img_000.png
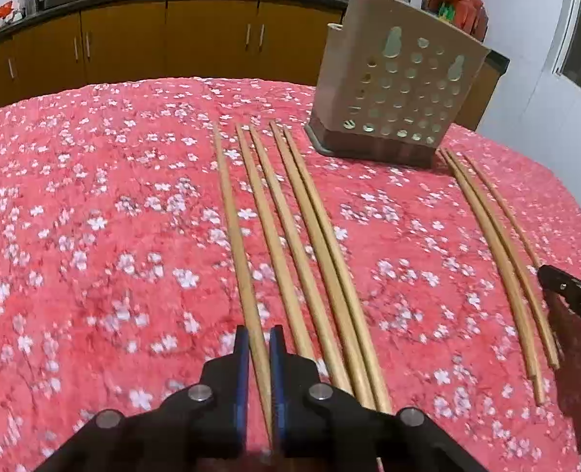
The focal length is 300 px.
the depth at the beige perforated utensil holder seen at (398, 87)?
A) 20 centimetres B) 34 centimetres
A
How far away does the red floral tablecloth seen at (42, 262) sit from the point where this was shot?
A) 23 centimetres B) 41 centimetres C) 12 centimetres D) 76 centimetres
C
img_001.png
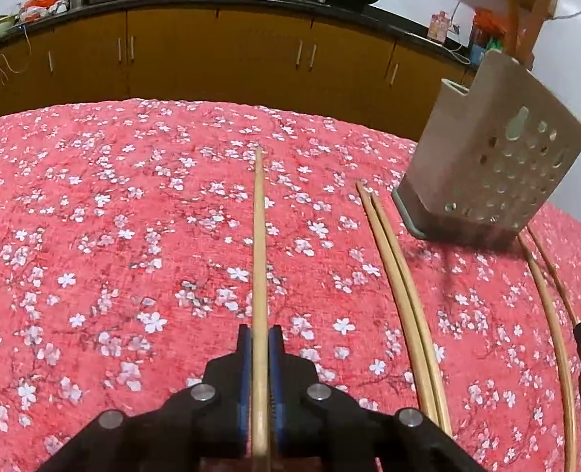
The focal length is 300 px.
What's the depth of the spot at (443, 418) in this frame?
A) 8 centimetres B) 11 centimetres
B
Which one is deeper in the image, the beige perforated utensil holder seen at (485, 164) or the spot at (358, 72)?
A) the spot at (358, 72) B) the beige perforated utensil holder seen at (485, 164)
A
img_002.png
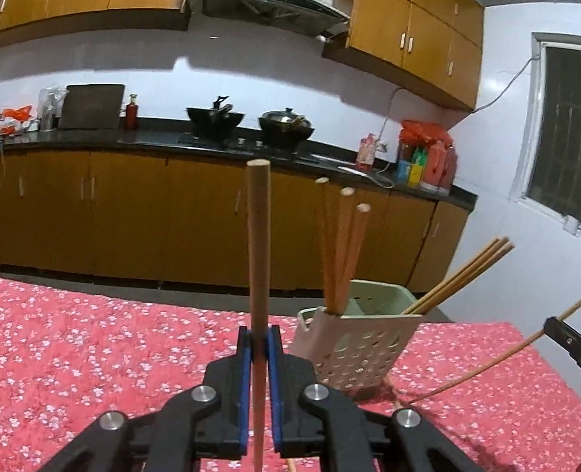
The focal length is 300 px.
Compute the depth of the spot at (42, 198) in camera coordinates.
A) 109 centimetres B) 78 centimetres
A
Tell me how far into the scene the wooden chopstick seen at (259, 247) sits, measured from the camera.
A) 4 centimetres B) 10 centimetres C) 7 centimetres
B
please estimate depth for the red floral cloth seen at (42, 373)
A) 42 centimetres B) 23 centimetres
B
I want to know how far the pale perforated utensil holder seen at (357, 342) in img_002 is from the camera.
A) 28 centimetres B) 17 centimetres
A
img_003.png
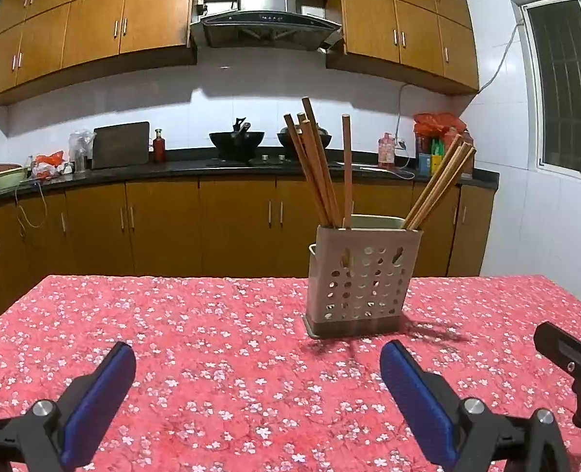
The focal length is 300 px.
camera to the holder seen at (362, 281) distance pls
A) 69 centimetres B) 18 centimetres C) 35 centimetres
C
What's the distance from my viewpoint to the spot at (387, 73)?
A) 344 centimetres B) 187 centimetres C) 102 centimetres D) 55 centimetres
B
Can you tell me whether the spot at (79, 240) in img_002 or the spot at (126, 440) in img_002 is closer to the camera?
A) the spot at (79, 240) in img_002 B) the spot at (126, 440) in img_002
B
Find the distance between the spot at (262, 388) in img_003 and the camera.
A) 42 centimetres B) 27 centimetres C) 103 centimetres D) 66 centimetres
B
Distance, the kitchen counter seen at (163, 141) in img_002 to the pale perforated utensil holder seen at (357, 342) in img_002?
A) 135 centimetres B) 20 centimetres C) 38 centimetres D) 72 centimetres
A
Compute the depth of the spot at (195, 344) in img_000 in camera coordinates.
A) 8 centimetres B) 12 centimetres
B
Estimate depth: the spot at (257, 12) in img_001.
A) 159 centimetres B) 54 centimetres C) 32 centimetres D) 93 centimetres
D
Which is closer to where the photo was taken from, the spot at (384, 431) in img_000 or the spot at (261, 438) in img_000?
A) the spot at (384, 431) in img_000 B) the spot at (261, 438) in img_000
A
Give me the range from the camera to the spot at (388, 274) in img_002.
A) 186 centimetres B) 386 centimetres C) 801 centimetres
A
